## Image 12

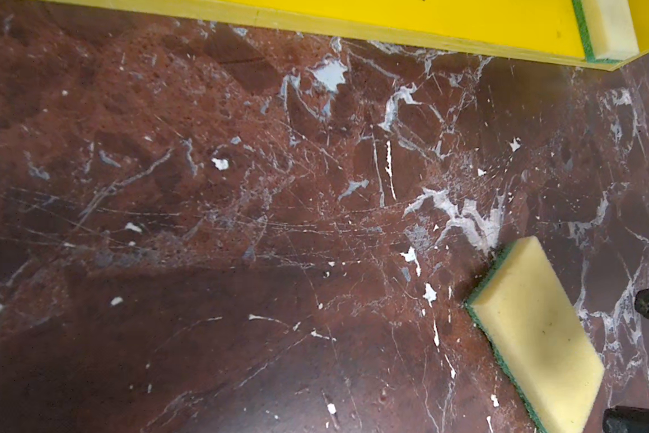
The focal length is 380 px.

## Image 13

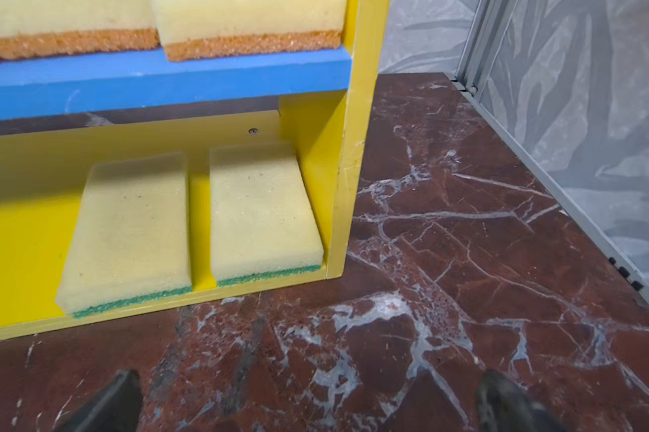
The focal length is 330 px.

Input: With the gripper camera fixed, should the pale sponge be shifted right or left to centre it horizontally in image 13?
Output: right
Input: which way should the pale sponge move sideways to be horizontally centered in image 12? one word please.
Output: left
